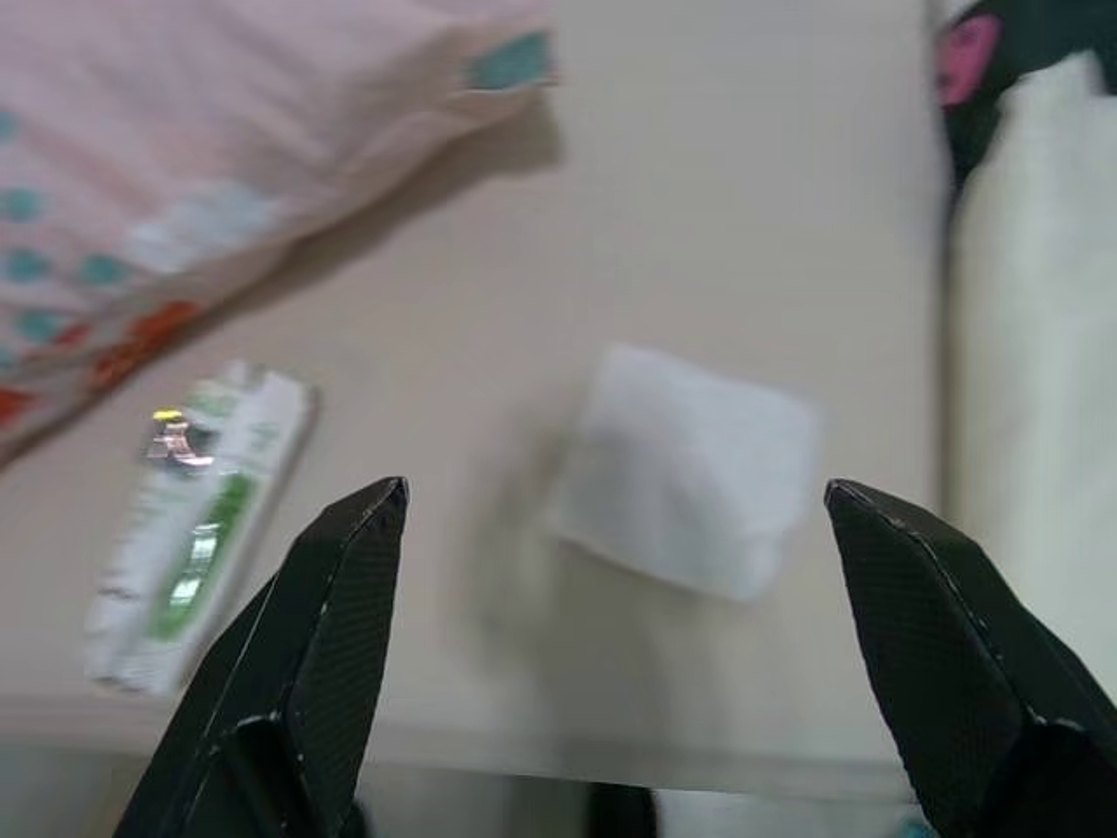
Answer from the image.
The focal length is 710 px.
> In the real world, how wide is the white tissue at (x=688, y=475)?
101mm.
